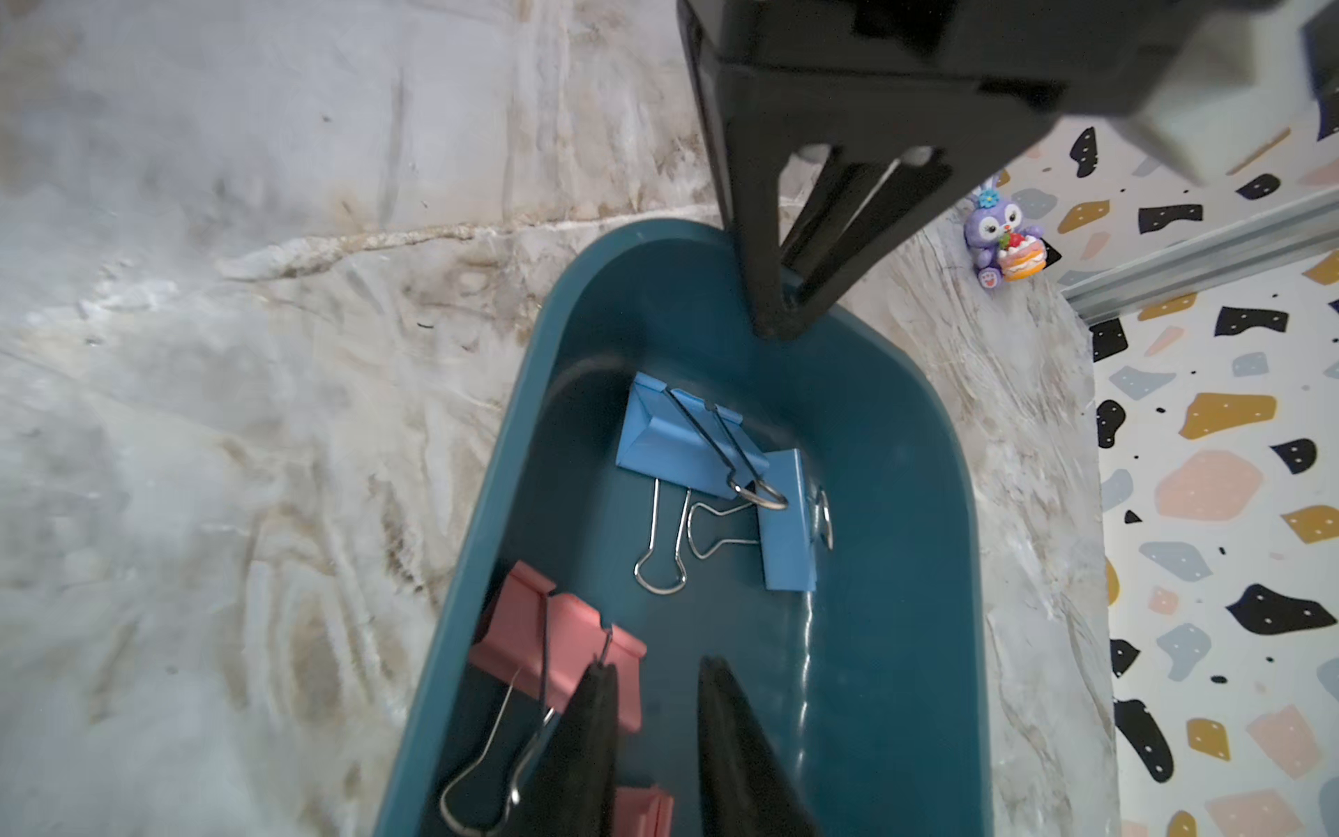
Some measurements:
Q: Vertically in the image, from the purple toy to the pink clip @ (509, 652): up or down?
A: down
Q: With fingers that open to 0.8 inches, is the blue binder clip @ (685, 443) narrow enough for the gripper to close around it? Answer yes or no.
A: no
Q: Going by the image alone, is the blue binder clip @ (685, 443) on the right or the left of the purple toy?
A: left
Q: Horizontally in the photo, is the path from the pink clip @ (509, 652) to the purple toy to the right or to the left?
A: right
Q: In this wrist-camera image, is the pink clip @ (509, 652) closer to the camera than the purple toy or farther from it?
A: closer
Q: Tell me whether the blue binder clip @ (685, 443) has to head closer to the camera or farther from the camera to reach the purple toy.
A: farther
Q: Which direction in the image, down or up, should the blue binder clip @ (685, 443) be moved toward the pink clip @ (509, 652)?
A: down
